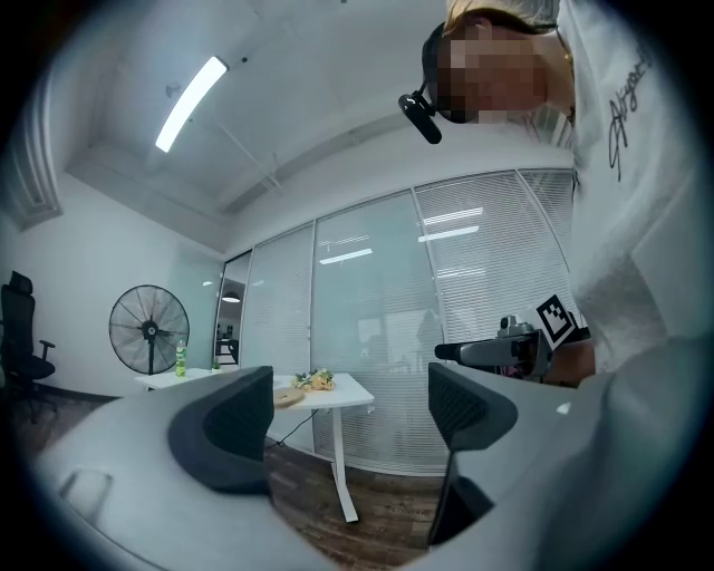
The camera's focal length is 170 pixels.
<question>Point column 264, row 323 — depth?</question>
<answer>About 1705mm</answer>
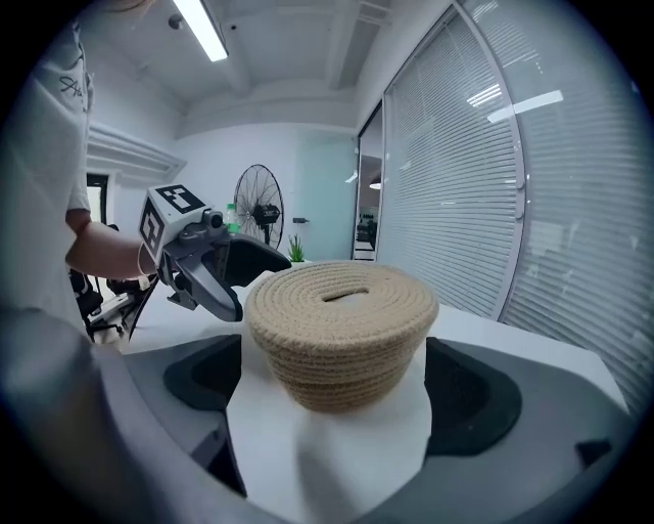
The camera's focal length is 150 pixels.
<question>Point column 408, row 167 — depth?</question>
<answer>About 900mm</answer>
